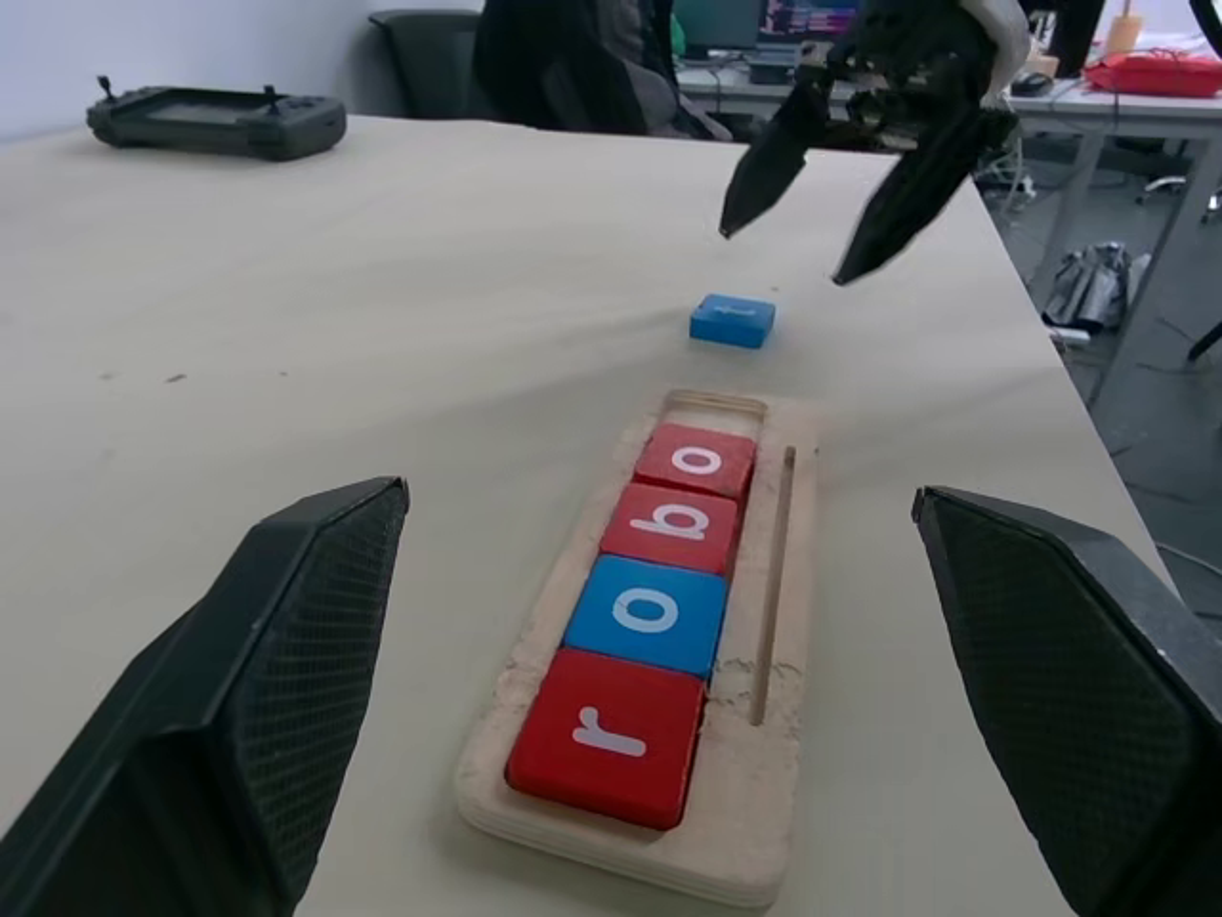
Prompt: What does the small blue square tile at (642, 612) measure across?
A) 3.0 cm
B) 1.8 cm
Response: A)

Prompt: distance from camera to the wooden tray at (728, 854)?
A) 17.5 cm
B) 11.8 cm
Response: B)

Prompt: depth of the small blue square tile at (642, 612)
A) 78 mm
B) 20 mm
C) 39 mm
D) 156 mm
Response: D)

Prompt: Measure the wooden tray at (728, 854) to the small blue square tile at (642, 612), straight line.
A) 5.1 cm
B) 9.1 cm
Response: A)

